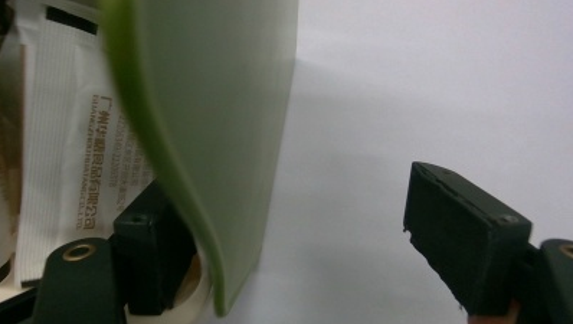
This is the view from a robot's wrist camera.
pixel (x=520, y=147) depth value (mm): 164
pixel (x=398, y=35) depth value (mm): 204
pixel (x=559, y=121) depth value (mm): 172
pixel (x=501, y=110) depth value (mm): 176
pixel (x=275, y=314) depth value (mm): 125
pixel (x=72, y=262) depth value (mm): 59
